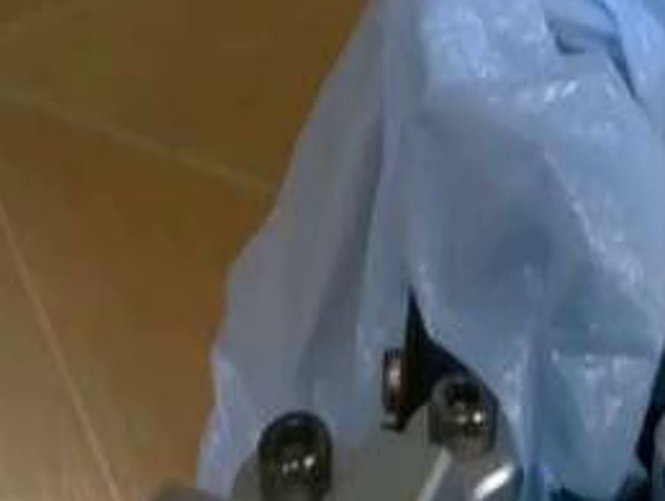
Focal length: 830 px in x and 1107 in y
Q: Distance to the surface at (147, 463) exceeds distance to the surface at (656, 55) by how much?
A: 23.9 cm.
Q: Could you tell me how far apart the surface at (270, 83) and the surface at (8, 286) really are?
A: approx 12.8 cm
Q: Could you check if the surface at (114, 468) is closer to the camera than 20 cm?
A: Nope.
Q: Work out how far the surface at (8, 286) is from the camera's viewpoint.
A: The depth is 35.2 cm.
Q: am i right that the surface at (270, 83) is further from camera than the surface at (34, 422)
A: Yep.
